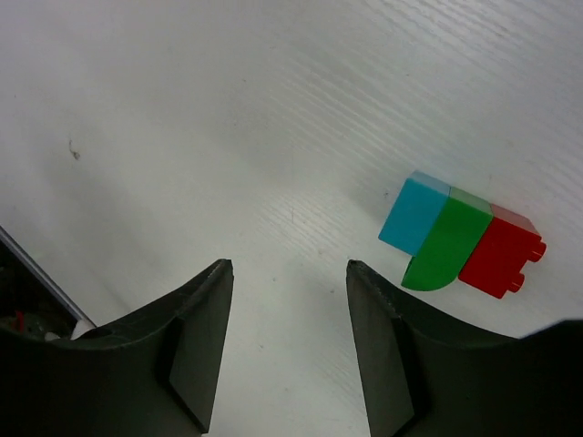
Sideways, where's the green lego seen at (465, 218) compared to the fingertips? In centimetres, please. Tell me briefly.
Roughly 7.3 cm right for the green lego seen at (465, 218).
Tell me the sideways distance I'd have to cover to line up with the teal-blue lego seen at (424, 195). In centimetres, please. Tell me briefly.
Something like 5.8 cm right.
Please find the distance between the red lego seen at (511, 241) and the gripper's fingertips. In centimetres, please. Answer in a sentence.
That's about 9.1 cm.
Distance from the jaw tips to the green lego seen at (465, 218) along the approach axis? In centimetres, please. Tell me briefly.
1.5 cm ahead.
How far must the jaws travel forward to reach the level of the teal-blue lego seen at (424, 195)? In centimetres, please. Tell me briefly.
Looks like 2.6 cm.
